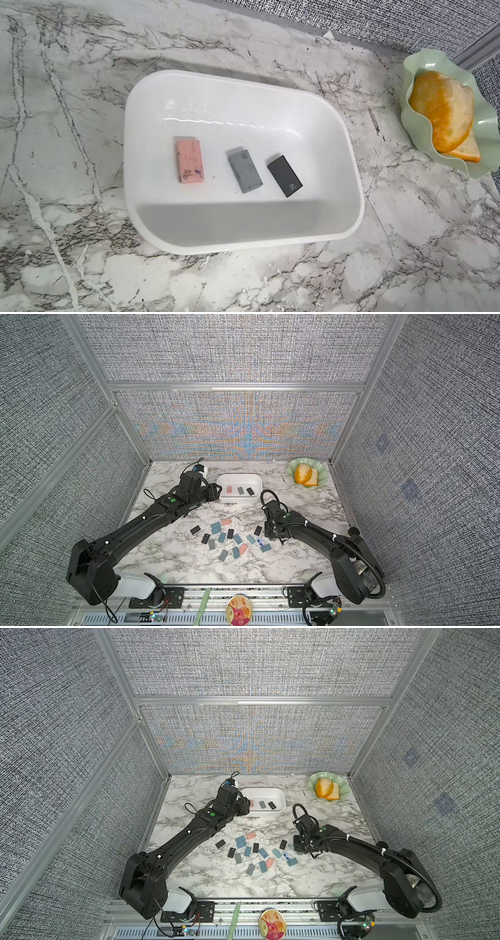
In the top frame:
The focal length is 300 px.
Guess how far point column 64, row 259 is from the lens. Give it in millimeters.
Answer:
248
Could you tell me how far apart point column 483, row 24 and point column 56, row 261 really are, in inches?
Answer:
31.0
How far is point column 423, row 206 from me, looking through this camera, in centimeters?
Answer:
44.9
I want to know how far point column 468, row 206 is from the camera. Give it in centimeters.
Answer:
49.7
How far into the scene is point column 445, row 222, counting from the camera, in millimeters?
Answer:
456
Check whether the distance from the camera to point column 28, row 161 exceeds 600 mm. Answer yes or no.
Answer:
No.
